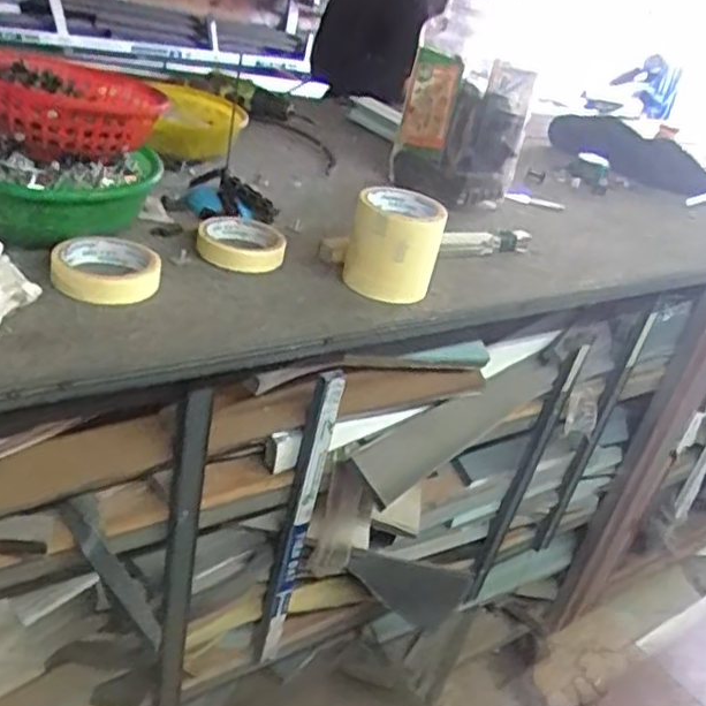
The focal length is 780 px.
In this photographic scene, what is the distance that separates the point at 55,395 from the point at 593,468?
1128 millimetres

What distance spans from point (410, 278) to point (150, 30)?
1497mm

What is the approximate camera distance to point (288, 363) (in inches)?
28.53

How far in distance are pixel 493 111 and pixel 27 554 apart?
771mm

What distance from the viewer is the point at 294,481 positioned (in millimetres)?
904

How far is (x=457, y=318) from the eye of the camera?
0.876m

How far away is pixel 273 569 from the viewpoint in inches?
39.16

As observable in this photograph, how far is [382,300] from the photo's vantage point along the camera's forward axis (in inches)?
31.57

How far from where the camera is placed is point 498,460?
1210 mm

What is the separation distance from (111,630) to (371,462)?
366 millimetres

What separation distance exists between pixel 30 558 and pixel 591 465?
103.9cm

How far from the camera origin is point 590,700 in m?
1.769

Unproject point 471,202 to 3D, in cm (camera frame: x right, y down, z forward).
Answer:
(17.0, -21.6, 111.1)

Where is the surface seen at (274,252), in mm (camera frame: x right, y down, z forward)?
(-79, -101, 792)

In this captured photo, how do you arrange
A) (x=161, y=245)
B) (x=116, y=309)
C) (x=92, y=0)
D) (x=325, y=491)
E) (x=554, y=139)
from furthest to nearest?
(x=92, y=0)
(x=554, y=139)
(x=325, y=491)
(x=161, y=245)
(x=116, y=309)

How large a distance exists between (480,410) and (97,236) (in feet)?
1.762

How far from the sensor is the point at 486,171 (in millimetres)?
1076

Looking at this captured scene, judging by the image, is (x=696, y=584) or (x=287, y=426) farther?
(x=696, y=584)

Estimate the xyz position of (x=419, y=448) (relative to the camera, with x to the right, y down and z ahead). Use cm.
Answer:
(8.6, 12.2, 99.2)

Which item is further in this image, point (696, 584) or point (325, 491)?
point (696, 584)

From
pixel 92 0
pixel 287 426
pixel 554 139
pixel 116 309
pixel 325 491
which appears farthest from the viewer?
pixel 92 0

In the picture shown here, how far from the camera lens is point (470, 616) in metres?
1.611

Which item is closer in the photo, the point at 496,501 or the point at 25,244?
the point at 25,244
